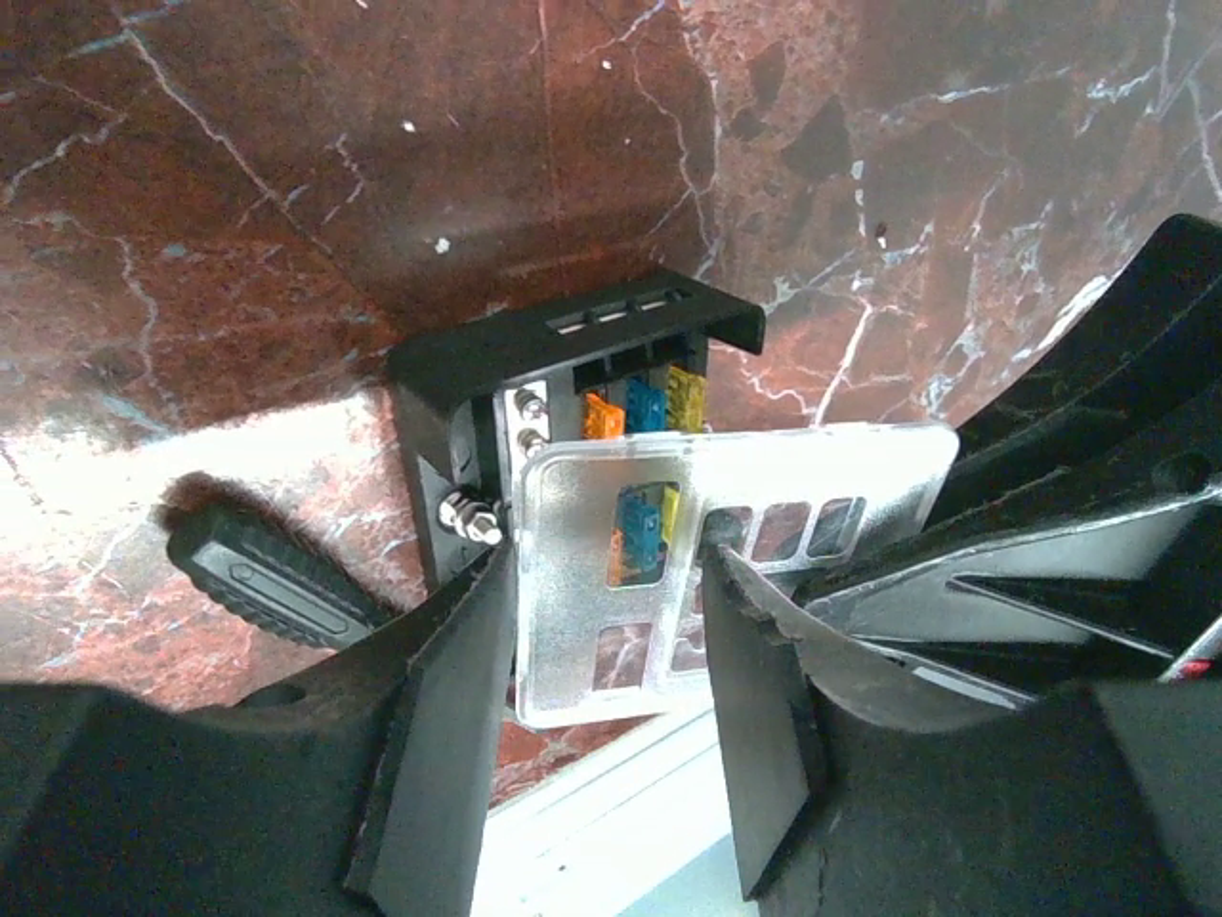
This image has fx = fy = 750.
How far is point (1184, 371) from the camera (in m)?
0.16
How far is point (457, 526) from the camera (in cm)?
17.5
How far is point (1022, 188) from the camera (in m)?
0.30
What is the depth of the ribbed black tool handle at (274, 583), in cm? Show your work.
Real span ≈ 1.9 cm
Edge pixels: (250, 622), (300, 545)
Span in pixels = sqrt((300 - 250)^2 + (622 - 545)^2) = 92 px
Depth = focal length * real span / span in pixels = 750 * 1.9 / 92 = 15.5 cm
